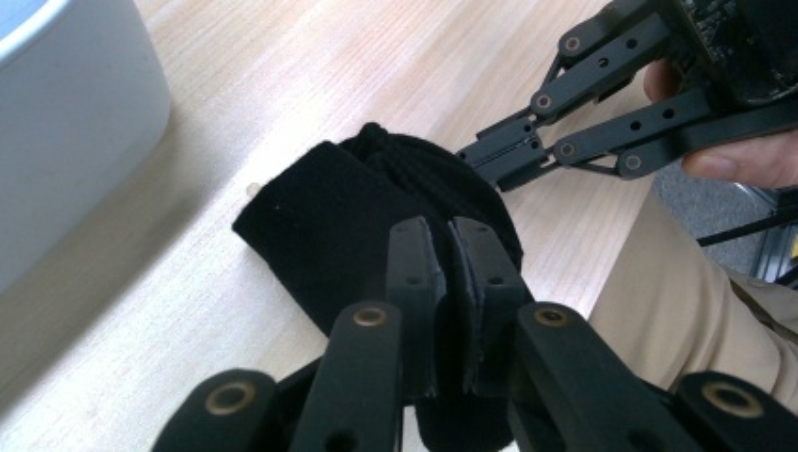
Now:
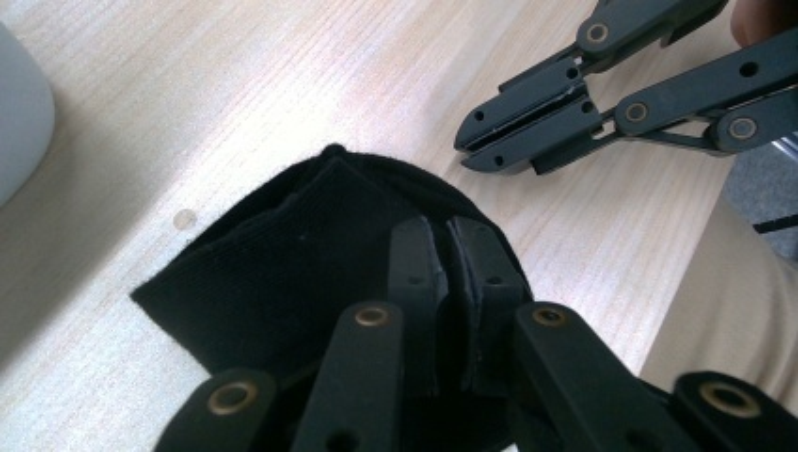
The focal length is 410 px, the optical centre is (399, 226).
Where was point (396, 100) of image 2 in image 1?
[406, 113]
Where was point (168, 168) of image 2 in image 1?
[242, 153]
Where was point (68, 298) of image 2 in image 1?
[170, 241]
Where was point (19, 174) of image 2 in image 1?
[149, 148]
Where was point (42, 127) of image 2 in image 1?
[165, 117]
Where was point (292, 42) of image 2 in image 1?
[332, 67]
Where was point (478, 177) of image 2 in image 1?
hidden
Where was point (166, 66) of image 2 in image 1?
[242, 80]
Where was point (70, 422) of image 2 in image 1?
[171, 328]
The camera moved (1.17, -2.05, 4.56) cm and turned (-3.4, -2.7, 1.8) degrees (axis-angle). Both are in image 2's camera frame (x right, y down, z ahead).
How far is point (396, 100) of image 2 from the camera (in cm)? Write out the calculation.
In image 1: (406, 113)
Lens distortion: small
With the camera's turn undone = (406, 113) rotated by (3.4, 2.7, -1.8) degrees = (422, 86)
Disparity in x = 422 - 396 = 26 px
Pixels from centre = 422 - 399 = 23 px
Depth = (focal length · move right - pixels from centre · move ahead) / disparity = (410 · 1.17 - 23 · 4.56) / 26 = (479.7 - 104.88) / 26 = 374.82 / 26 = 14.4 cm
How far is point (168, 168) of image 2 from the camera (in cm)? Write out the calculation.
In image 1: (242, 153)
Lens distortion: small
With the camera's turn undone = (242, 153) rotated by (3.4, 2.7, -1.8) degrees = (259, 134)
Disparity in x = 259 - 168 = 91 px
Pixels from centre = 259 - 399 = -140 px
Depth = (focal length · move right - pixels from centre · move ahead) / disparity = (410 · 1.17 - (-140) · 4.56) / 91 = (479.7 - (-638.4)) / 91 = 1118.1 / 91 = 12.3 cm
